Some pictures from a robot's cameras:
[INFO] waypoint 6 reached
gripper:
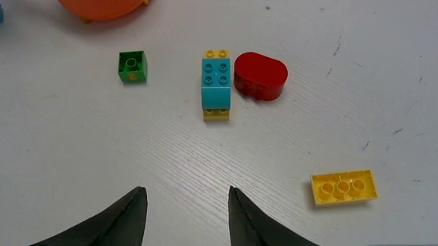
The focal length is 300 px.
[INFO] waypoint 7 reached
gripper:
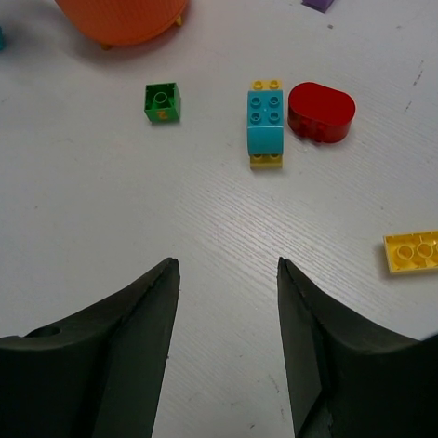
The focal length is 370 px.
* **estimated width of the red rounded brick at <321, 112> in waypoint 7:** 2.4 inches
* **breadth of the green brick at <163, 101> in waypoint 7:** 1.4 inches
